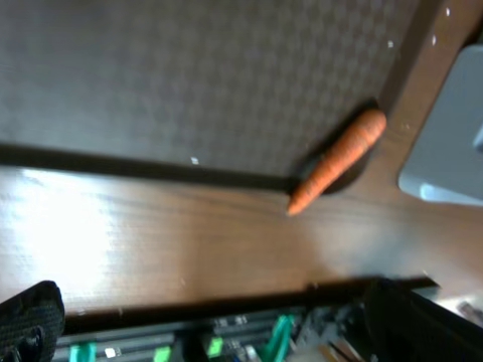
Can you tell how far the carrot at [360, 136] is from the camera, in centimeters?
30.8 cm

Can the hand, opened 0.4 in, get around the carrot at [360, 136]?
no

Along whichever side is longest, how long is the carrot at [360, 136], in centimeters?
12.9 cm

